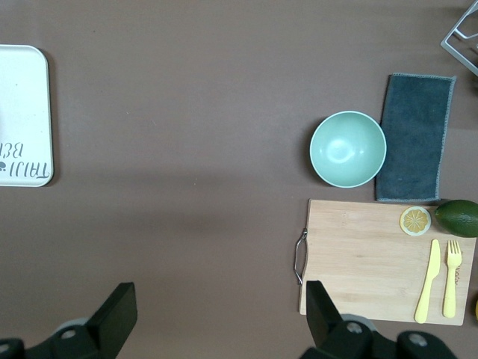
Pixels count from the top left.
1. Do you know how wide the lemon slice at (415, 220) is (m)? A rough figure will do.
0.06 meters
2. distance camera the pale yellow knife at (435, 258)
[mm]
561 millimeters
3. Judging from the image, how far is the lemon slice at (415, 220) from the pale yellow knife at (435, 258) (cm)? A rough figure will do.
9 centimeters
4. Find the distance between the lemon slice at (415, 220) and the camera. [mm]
550 millimeters
